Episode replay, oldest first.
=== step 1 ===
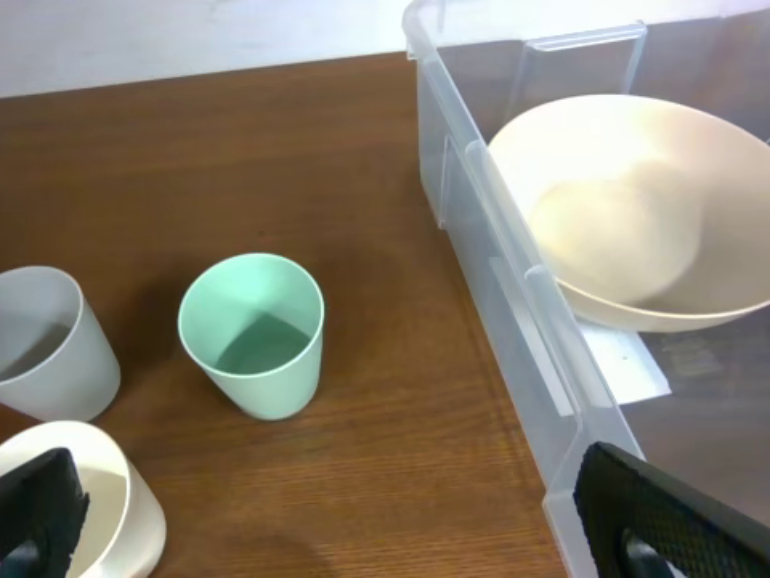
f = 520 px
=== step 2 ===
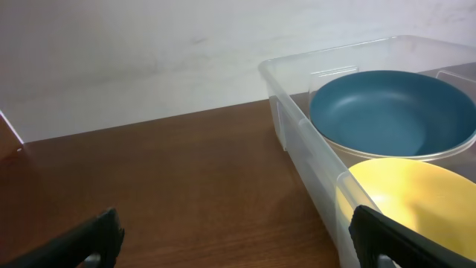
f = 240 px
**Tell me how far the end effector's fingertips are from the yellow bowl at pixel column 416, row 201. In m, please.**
My estimate: 0.244 m.

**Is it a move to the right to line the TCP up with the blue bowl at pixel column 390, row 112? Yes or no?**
yes

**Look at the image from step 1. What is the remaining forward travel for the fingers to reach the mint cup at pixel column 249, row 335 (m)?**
Roughly 0.221 m ahead of the tips.

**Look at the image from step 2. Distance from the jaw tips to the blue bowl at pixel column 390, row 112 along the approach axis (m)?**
0.297 m in the pointing direction.

